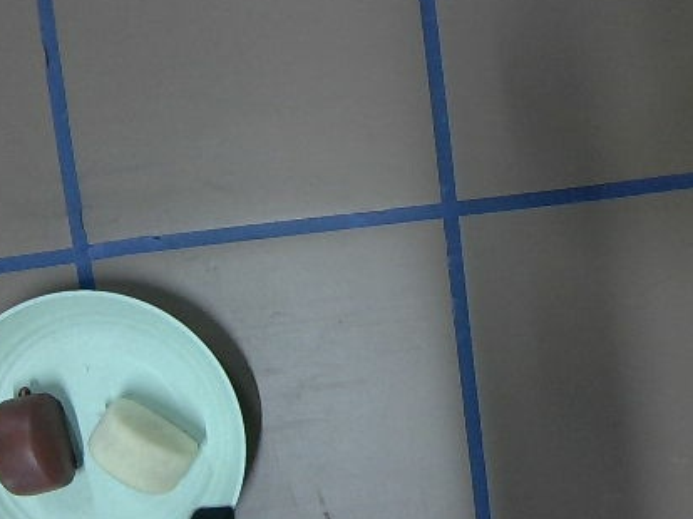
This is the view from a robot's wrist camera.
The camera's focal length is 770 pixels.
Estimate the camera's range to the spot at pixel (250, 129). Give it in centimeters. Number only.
50.3
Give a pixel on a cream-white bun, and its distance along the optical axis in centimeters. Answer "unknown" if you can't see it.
(148, 446), 48.9 cm
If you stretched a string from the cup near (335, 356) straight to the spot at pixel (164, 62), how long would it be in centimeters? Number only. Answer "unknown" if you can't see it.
unknown
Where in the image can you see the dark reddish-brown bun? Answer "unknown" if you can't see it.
(32, 446)
